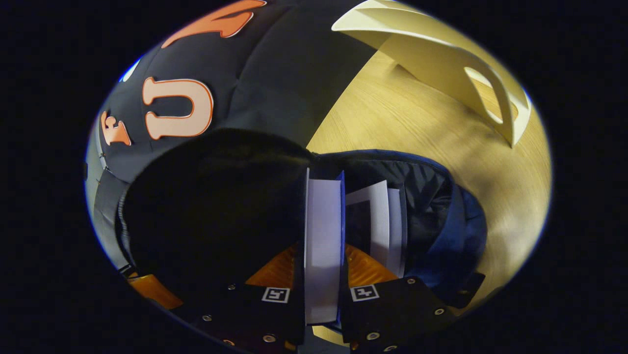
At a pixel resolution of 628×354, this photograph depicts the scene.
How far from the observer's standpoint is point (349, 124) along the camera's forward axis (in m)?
0.364

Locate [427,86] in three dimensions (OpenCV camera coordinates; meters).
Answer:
(0.183, -0.173, 0.161)

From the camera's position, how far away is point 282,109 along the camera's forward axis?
43.6 cm

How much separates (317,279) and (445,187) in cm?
16.5

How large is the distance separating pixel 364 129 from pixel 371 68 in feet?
0.776

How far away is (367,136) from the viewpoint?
0.290 m

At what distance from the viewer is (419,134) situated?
18.1 cm

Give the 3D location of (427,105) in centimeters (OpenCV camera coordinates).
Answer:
(16.9, -12.8, 16.7)

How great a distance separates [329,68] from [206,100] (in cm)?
38.2

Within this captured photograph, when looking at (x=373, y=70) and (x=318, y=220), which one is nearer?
(x=318, y=220)

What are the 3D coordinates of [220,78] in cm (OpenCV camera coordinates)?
(-26.1, -31.9, 28.8)

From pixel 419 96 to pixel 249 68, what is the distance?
1.328ft

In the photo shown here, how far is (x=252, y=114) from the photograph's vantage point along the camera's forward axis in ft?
1.405

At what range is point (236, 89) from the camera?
1.105 feet

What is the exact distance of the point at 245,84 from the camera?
33.3 cm

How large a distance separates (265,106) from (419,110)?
1.340 feet

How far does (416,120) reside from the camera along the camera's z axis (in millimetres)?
188

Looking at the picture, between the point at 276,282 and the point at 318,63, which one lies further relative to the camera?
the point at 318,63

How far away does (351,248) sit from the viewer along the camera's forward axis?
5.10 inches

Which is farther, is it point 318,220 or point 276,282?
point 318,220

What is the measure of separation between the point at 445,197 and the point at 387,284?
0.130 meters

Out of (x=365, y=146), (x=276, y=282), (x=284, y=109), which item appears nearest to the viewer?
(x=276, y=282)

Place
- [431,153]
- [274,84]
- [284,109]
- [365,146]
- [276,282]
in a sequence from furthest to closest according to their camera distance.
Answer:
[284,109]
[274,84]
[365,146]
[431,153]
[276,282]
